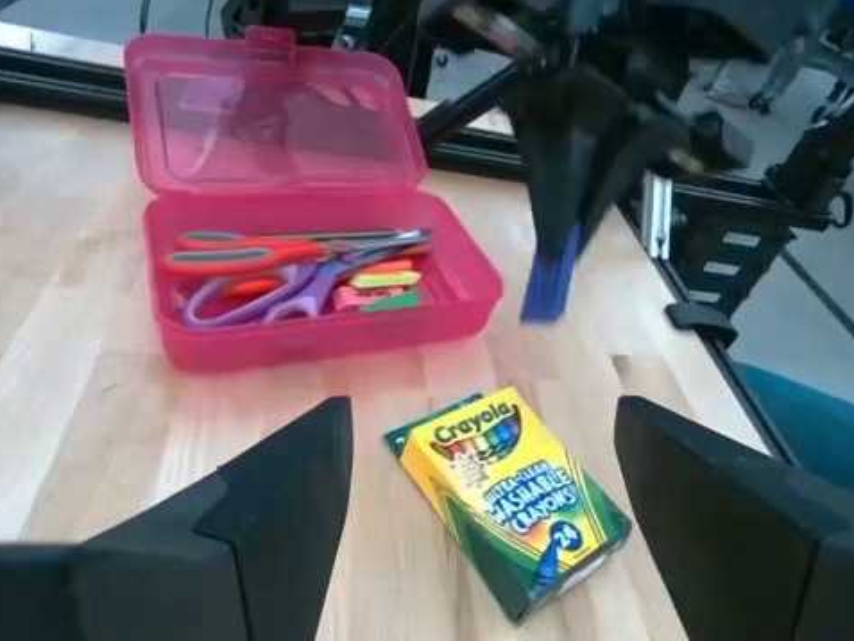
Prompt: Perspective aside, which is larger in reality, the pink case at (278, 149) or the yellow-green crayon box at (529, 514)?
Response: the pink case

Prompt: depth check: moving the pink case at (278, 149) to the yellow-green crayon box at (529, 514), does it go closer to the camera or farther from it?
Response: closer

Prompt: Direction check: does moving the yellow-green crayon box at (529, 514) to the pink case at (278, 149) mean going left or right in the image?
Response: left

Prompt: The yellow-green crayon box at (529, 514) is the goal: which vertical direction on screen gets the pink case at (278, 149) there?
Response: down

